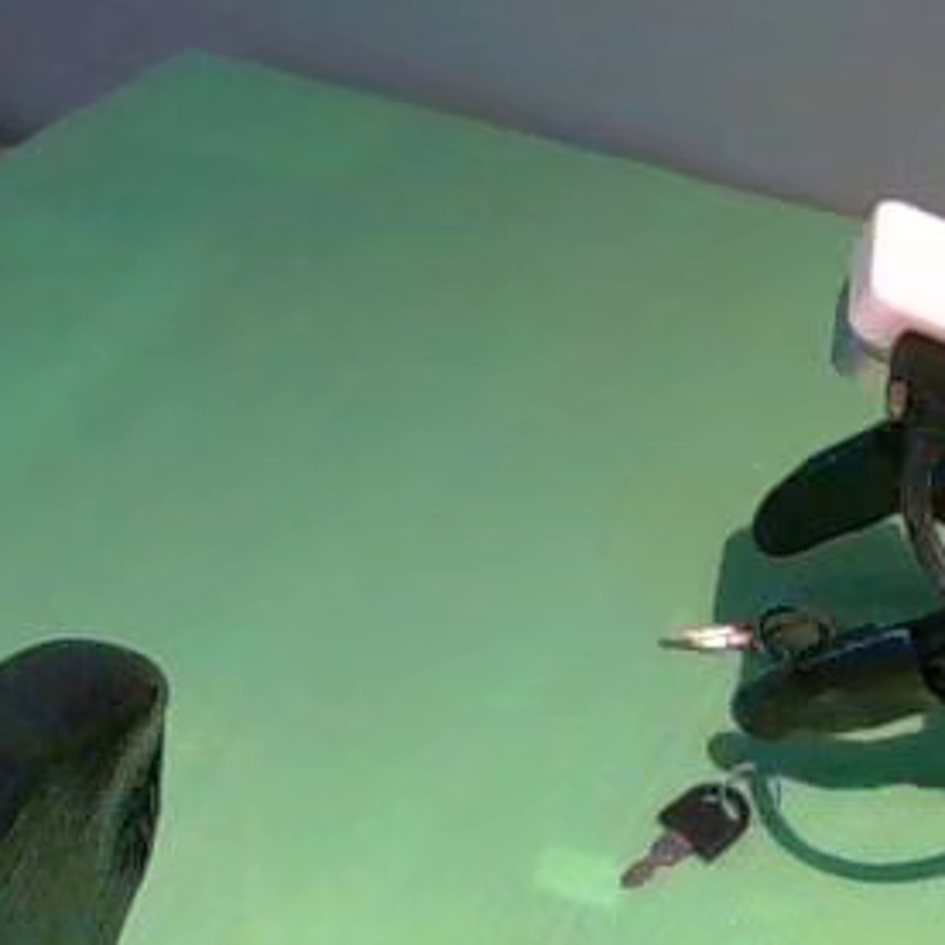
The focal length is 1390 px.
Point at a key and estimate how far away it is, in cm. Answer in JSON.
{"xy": [710, 816], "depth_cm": 38.5}
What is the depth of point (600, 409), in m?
0.51
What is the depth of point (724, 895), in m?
0.37
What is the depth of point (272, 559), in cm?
46.1
